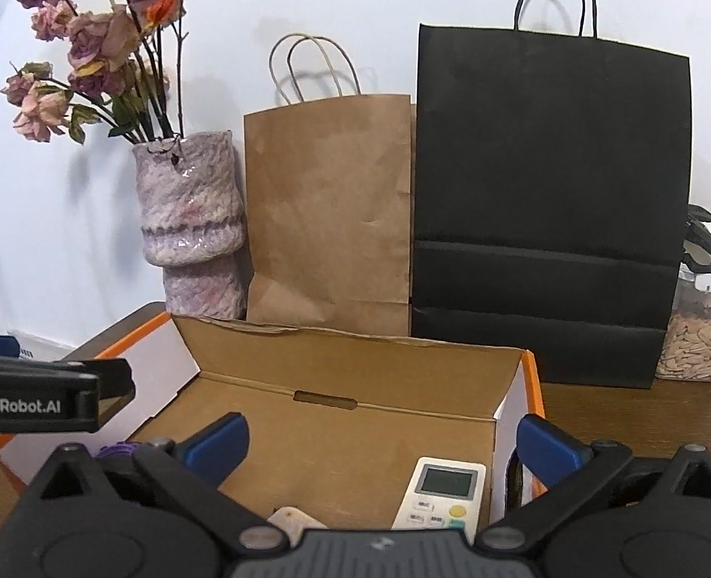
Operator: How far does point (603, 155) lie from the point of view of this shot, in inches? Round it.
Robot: About 11 in.
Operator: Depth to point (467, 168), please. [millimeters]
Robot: About 331 mm.
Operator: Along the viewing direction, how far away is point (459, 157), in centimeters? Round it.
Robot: About 33 cm.
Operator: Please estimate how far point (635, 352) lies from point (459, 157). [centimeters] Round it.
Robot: About 25 cm.
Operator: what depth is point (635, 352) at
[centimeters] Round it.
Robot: About 32 cm.
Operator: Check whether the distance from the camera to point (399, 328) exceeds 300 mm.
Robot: Yes.
